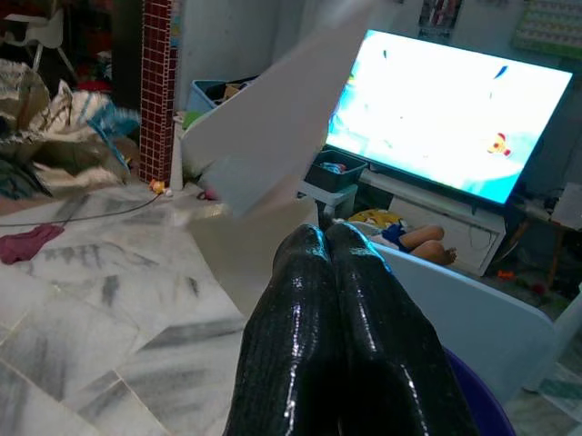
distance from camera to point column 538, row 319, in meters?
approximately 0.534 m
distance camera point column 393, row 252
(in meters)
approximately 0.598 m
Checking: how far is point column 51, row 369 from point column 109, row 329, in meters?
approximately 0.170 m
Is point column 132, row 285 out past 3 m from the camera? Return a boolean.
false
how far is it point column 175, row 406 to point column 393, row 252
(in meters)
approximately 0.703 m
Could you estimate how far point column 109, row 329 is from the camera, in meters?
approximately 1.094 m
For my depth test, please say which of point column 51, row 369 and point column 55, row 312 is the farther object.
point column 55, row 312
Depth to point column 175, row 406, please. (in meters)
approximately 0.930 m
